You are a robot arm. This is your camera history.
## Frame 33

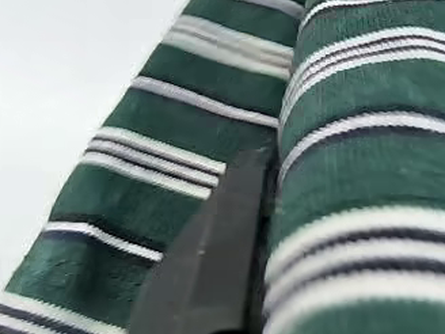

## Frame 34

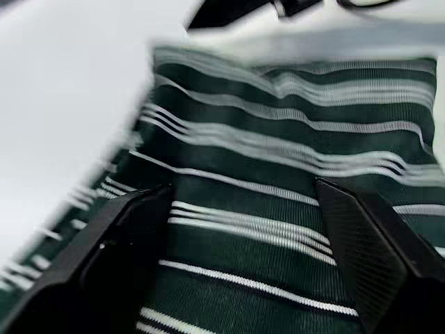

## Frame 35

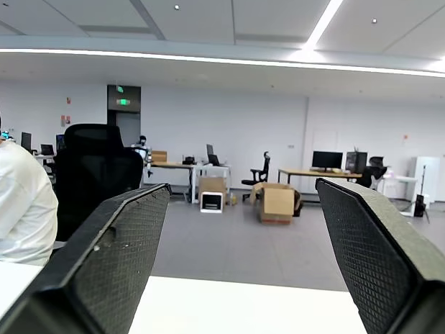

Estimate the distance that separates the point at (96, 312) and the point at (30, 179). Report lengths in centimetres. 101.4
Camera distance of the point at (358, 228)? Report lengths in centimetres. 6.5
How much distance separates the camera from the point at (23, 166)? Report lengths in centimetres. 80.4
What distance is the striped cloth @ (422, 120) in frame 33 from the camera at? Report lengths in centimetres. 6.6
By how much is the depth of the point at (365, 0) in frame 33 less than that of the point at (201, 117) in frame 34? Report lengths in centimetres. 2.9
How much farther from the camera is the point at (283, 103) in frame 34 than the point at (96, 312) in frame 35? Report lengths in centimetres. 6.7
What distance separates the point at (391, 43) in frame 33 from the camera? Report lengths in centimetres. 7.7
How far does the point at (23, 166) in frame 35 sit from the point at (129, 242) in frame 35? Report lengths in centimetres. 101.1
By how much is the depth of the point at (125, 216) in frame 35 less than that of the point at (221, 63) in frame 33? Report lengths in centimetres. 4.5
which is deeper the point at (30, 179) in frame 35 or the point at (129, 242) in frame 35 point at (30, 179) in frame 35
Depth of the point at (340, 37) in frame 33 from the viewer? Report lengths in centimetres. 8.4
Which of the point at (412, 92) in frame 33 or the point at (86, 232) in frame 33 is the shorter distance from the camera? point at (412, 92) in frame 33
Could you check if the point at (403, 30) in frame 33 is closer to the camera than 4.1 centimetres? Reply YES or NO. NO
